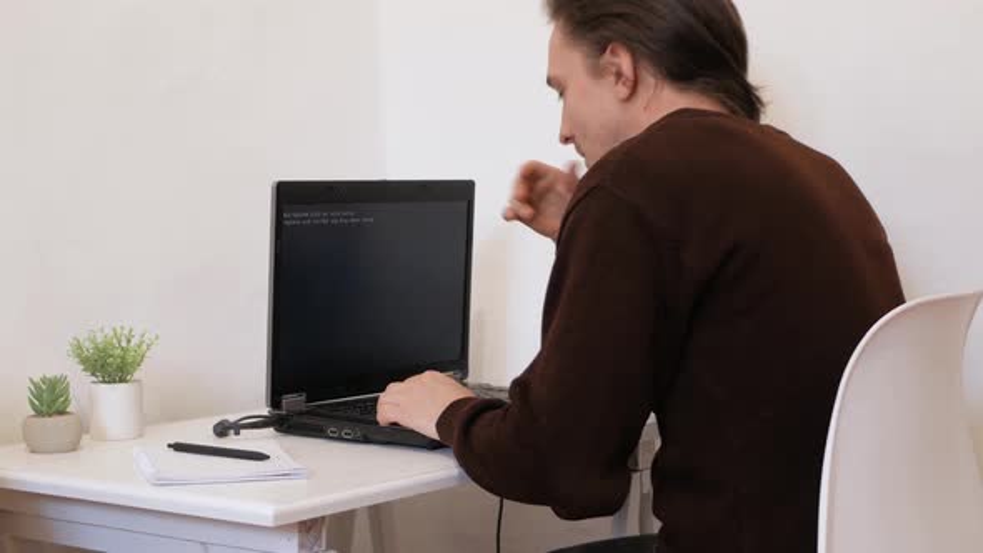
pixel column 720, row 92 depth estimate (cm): 211.6
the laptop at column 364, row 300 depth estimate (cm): 260.2
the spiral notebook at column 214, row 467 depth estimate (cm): 220.1
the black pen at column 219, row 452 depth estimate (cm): 227.3
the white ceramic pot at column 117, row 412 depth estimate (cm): 244.8
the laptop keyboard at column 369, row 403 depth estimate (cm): 256.2
